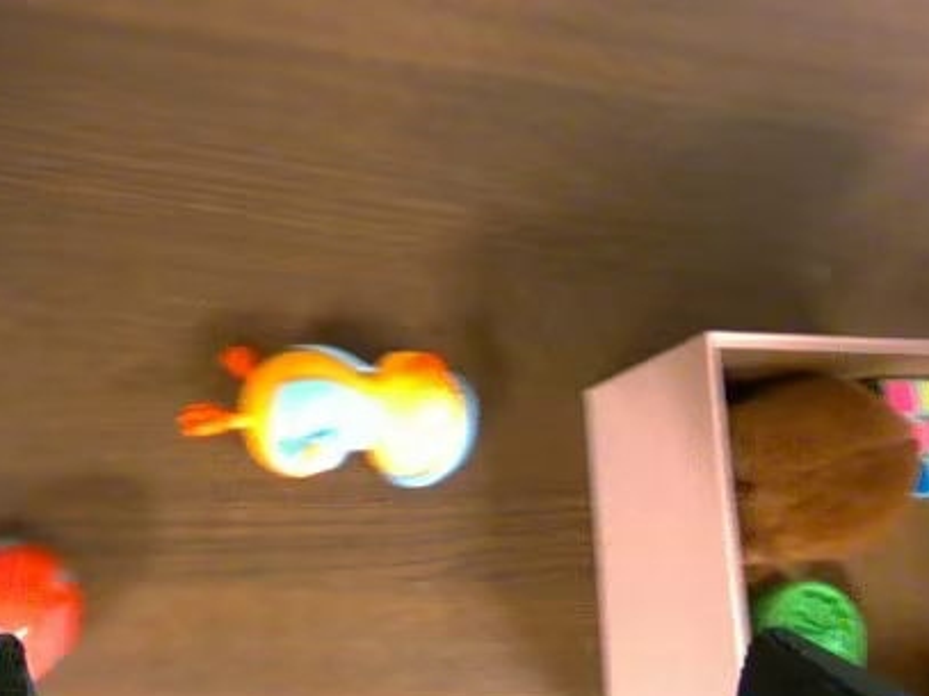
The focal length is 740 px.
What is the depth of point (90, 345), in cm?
34.2
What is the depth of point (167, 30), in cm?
38.3
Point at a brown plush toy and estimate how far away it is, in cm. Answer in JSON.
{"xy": [827, 452], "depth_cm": 30.2}
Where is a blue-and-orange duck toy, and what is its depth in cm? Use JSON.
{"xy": [329, 407], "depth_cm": 30.2}
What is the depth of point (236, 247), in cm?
36.6
